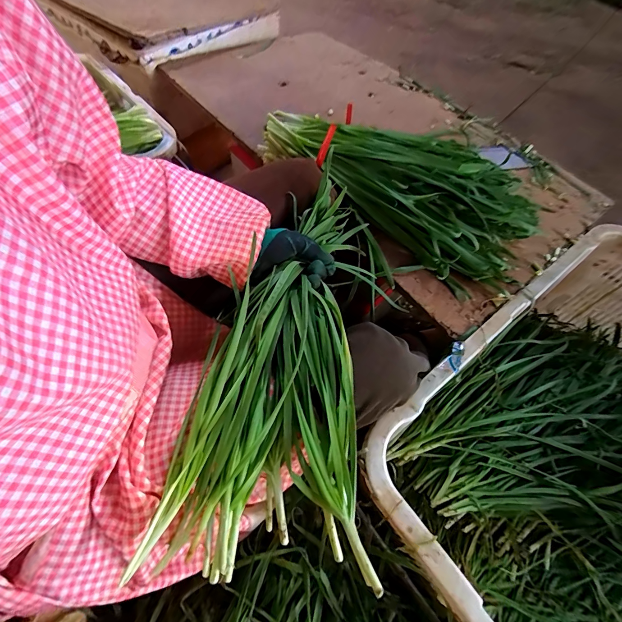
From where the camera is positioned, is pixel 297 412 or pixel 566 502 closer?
pixel 297 412

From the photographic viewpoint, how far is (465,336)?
0.46m

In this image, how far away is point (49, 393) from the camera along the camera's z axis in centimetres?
19.0

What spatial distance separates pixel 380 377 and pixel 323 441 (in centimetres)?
9.1

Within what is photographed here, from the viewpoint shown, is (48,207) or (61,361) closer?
(61,361)

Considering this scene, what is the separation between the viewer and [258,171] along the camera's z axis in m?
0.48

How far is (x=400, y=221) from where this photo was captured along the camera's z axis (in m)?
0.50

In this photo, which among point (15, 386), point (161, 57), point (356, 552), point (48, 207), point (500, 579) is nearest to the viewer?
point (15, 386)

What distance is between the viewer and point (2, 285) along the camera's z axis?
182 mm

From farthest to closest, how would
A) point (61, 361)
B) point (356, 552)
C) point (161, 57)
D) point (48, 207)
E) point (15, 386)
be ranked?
point (161, 57)
point (356, 552)
point (48, 207)
point (61, 361)
point (15, 386)

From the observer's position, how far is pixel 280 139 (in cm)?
53.2

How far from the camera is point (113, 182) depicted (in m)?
0.32

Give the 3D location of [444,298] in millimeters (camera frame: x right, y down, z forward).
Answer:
(200, -19, 493)

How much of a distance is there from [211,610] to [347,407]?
0.30 m

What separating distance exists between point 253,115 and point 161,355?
1.982 ft

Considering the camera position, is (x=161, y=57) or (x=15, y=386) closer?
(x=15, y=386)

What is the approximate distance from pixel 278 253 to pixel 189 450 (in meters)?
0.24

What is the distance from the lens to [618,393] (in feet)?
1.91

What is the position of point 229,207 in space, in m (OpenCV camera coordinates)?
(-0.100, -0.126, 0.401)

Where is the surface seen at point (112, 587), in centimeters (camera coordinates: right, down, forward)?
(-18.3, 25.6, 30.4)

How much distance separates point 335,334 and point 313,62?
2.723ft

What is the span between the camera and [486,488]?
46.4 centimetres
